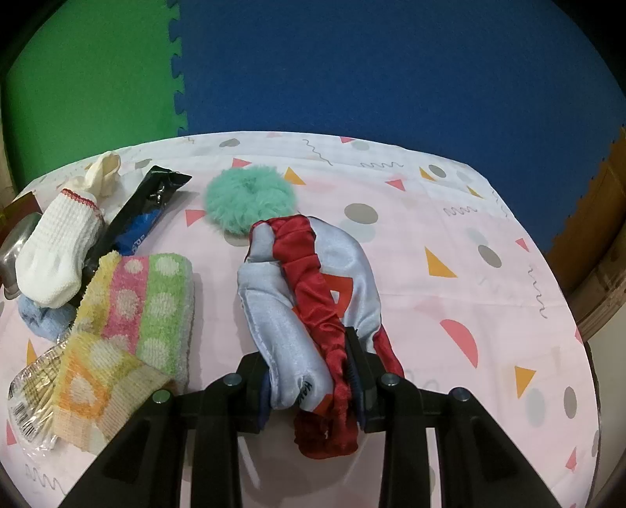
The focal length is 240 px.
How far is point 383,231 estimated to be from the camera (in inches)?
7.65

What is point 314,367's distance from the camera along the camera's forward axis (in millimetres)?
87

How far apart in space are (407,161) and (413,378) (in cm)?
30.7

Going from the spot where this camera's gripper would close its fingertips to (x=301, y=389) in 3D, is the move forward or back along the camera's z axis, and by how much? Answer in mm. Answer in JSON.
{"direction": "back", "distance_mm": 45}

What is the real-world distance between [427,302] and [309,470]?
126 mm

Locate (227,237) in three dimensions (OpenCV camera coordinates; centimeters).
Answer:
(-6.2, -2.4, 17.5)

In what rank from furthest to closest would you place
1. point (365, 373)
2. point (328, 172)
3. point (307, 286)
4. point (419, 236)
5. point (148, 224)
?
point (328, 172)
point (419, 236)
point (148, 224)
point (307, 286)
point (365, 373)

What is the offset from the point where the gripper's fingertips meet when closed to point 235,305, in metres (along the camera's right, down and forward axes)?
(-0.045, -0.015, 0.009)

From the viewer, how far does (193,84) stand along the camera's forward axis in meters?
0.275

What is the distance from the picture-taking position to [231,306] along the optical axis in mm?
137

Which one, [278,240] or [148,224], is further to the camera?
[148,224]

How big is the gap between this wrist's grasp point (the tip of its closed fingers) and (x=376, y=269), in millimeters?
69

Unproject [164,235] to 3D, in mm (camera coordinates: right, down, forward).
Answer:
(-120, -29, 173)

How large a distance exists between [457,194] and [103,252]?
1.246ft

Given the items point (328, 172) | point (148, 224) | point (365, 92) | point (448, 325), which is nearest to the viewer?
point (448, 325)

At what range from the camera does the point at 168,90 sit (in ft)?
0.901

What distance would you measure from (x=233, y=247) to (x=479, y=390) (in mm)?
194

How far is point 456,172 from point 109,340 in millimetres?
455

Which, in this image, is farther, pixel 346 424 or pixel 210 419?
pixel 346 424

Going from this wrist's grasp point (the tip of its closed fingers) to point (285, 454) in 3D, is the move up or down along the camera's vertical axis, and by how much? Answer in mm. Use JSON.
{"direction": "down", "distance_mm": 50}

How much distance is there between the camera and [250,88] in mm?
287

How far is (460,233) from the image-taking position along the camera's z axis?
208 mm

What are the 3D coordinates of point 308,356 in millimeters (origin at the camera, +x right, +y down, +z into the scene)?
(0, 34, 90)

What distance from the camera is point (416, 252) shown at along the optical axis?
180 millimetres

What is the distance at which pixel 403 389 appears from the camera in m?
0.070

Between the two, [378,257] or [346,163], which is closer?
[378,257]

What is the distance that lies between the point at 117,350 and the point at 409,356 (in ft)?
0.472
